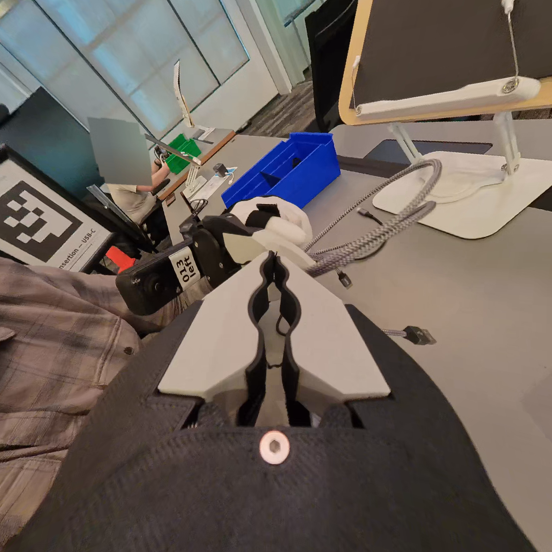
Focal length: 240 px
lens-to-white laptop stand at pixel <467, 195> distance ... 39 centimeters
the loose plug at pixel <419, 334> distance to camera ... 26 centimeters
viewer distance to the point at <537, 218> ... 32 centimeters
